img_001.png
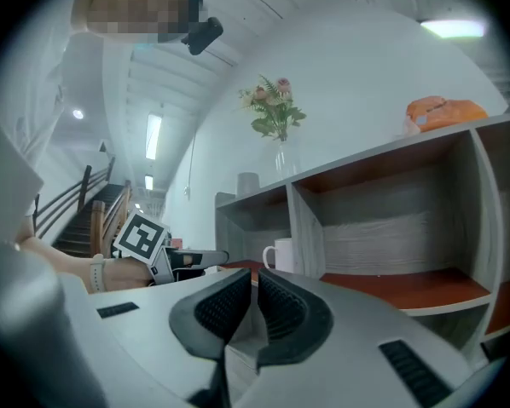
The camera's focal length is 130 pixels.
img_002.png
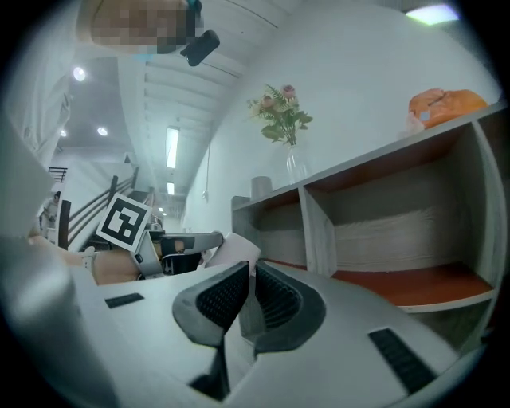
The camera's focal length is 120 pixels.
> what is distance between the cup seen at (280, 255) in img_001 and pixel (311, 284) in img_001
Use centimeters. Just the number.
20
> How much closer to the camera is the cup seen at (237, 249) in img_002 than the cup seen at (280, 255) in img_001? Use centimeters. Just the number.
7
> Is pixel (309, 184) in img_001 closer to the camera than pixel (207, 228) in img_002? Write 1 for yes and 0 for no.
1
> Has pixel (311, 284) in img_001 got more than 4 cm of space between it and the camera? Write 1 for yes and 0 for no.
1
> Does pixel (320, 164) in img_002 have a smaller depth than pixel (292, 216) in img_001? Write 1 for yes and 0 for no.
0
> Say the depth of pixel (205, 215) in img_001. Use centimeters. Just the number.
93
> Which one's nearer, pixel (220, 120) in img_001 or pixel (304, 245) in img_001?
pixel (304, 245) in img_001
